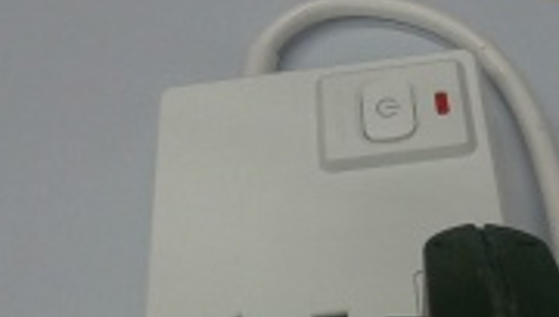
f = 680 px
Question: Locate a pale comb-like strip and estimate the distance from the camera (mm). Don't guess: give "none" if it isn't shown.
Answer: none

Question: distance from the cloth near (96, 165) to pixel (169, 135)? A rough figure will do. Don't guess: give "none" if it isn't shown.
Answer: none

